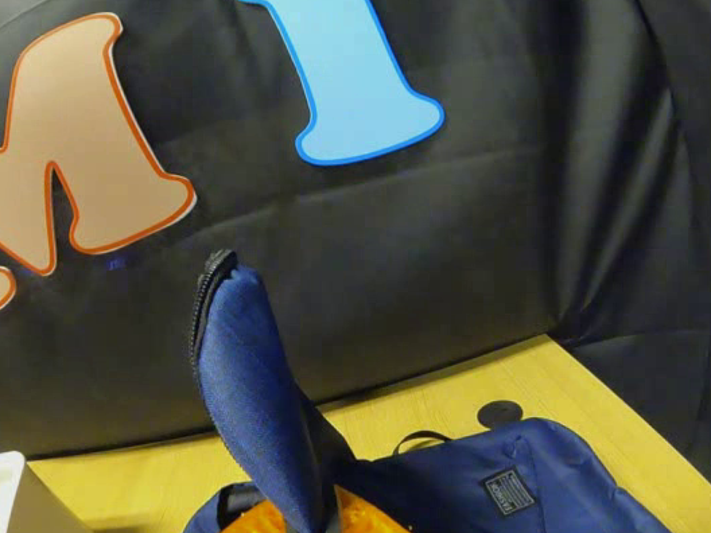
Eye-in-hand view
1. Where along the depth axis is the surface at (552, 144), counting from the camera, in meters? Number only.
0.493
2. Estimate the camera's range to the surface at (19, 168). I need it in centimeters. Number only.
34.0
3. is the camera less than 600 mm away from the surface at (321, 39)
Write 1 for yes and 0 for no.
1
